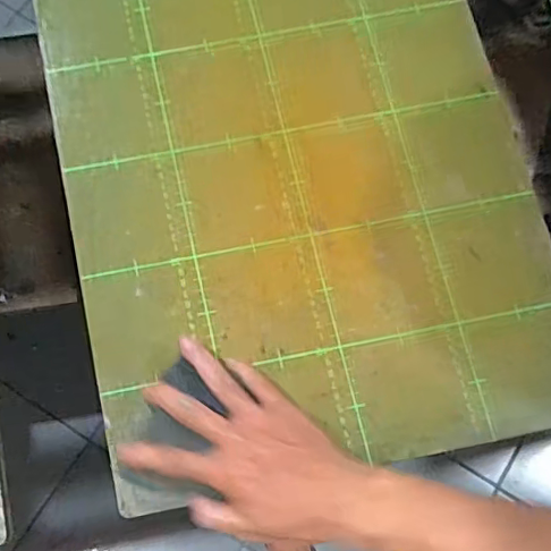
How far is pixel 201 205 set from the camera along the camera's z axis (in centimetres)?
57.2

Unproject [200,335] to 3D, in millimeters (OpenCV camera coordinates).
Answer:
(-63, 51, 530)

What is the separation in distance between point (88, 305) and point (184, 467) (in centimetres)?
16.2

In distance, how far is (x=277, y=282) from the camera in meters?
0.556

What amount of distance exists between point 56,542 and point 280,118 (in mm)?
1093

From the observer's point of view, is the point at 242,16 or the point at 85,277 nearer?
the point at 85,277

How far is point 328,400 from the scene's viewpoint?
1.704 feet

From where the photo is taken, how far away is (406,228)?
58.3 centimetres

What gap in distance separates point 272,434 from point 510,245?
0.273m

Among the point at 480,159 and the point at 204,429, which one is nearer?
the point at 204,429

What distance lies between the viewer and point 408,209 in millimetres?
591

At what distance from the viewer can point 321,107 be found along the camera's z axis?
617 millimetres

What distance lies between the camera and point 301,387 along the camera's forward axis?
0.522m

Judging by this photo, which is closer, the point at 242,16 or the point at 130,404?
the point at 130,404

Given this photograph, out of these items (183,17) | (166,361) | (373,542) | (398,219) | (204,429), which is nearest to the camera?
(373,542)

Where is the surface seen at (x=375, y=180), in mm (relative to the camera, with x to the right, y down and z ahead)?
(85, -79, 597)

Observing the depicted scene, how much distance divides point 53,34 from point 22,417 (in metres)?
0.949

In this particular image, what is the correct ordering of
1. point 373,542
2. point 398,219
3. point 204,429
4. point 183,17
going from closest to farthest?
point 373,542
point 204,429
point 398,219
point 183,17

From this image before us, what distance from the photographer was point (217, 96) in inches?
24.03

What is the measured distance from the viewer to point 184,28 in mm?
642

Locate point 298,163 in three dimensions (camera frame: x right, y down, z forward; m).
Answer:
(0.018, -0.094, 0.595)

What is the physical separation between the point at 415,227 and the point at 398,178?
1.89 inches

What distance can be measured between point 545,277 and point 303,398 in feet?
0.772
